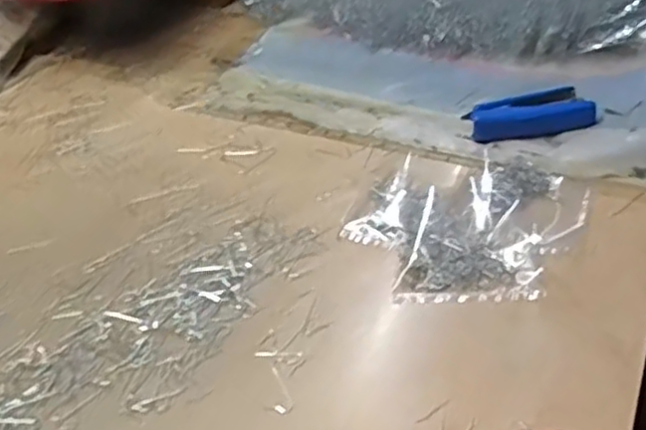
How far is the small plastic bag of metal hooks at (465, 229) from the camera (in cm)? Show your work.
Opposite edges: (345, 222), (571, 245)
Physical size ≈ 16.3 cm
Apparent size = √((571 − 345)² + (245 − 222)²) = 227 px
Focal length ≈ 690 px
Distance from the camera = focal length × physical size ÷ apparent size = 690 × 16.3 ÷ 227 = 49.5 cm
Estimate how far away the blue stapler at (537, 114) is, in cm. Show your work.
Opposite edges: (472, 130), (596, 105)
Physical size ≈ 10.4 cm
Apparent size = √((596 − 472)² + (130 − 105)²) = 126 px
Distance from the camera = focal length × physical size ÷ apparent size = 690 × 10.4 ÷ 126 = 57.0 cm
